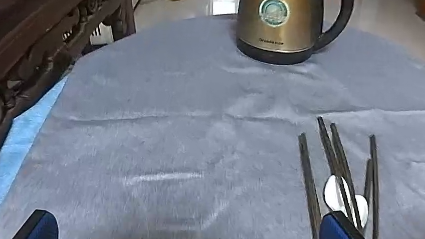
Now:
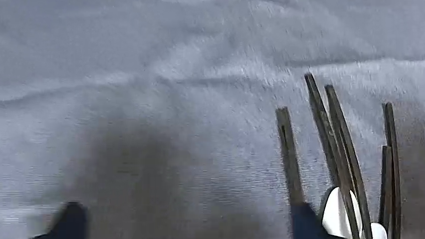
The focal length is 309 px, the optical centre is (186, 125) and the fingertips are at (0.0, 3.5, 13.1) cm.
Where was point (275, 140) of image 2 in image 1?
[296, 150]
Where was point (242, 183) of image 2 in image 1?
[275, 171]
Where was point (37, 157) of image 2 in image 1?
[146, 151]
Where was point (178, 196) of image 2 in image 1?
[237, 174]
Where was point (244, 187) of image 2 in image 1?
[276, 173]
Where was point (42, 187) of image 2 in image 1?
[151, 167]
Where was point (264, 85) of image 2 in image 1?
[292, 123]
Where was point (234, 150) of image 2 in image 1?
[271, 153]
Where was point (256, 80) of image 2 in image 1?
[286, 120]
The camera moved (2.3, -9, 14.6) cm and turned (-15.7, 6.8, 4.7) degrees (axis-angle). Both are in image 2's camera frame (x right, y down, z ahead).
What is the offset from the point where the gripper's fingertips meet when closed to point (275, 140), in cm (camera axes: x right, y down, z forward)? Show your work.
Same point in image 1: (296, 150)
Lens distortion: small
Corrected for the turn = (296, 150) rotated by (15.7, -6.8, -4.7) degrees = (256, 58)
Disparity in y = 58 − 140 = -82 px
Pixels from centre = 58 − 125 = -67 px
Depth = (focal length × move down − pixels from centre × move ahead) / disparity = (309 × (-9) − (-67) × 14.6) / (-82) = (-2781 − (-978.2)) / (-82) = -1802.8 / (-82) = 22.0 cm
Right of the camera ≈ 6.5 cm
Down from the camera ≈ 1.1 cm
Offset = (right, down, depth) − fingertips = (6.5, 1.1, 22.0) − (0.0, 3.5, 13.1) = (6.5, -2.4, 8.9) cm
Is that point where the fingertips would close? no
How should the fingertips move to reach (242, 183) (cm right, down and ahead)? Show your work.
Same point in image 1: (275, 171)
Lens distortion: small
Corrected for the turn = (275, 171) rotated by (15.7, -6.8, -4.7) degrees = (236, 80)
Disparity in y = 80 − 183 = -103 px
Pixels from centre = 80 − 125 = -45 px
Depth = (focal length × move down − pixels from centre × move ahead) / disparity = (309 × (-9) − (-45) × 14.6) / (-103) = (-2781 − (-657)) / (-103) = -2124 / (-103) = 20.6 cm
Right of the camera = (x − centre x) × depth / focal length = (242 − 186) × 20.6 / 309 = 3.7 cm
Down from the camera = (y − centre y) × depth / focal length = (183 − 125) × 20.6 / 309 = 3.9 cm
Offset = (right, down, depth) − fingertips = (3.7, 3.9, 20.6) − (0.0, 3.5, 13.1) = (3.7, 0.4, 7.5) cm
Is that point where the fingertips would close? no
